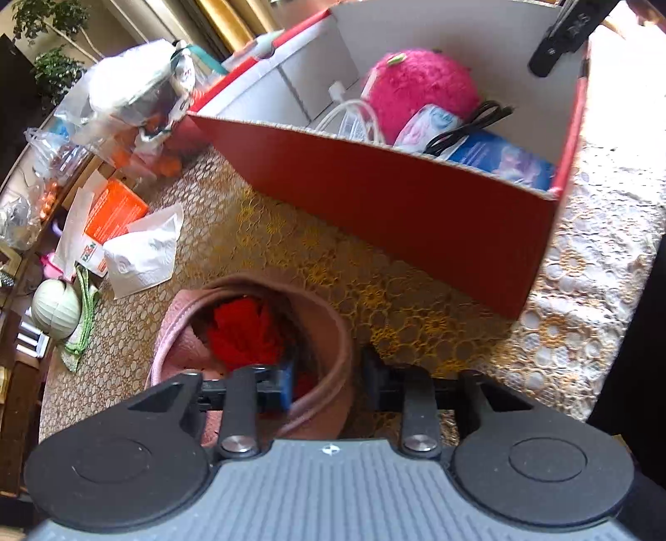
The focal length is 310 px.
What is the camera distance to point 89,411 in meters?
0.275

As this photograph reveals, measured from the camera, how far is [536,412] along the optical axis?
63 millimetres

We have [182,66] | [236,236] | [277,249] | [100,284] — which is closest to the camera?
[277,249]

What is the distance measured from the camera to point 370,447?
6.0 cm

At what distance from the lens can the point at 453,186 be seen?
9.8 cm

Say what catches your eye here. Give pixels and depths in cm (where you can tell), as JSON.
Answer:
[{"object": "red cardboard box", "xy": [387, 196], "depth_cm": 13.8}, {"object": "soft pink fleece hat", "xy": [333, 333]}]

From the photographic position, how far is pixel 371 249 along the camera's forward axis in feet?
0.720

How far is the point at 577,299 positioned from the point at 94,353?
1.639ft

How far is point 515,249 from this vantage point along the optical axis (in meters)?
0.104

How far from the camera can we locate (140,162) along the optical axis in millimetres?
376

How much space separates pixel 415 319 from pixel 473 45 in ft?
0.819

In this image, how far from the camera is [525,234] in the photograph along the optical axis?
93 millimetres

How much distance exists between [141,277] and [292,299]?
250mm

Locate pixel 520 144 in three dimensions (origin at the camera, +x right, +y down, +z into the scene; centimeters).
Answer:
(15.6, -10.9, 20.4)

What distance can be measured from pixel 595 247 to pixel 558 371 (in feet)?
0.289

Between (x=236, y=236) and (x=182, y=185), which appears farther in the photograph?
(x=182, y=185)

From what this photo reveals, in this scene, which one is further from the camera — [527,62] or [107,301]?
[107,301]

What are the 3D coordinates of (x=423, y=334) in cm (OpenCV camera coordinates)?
(5.5, 3.5, 17.8)
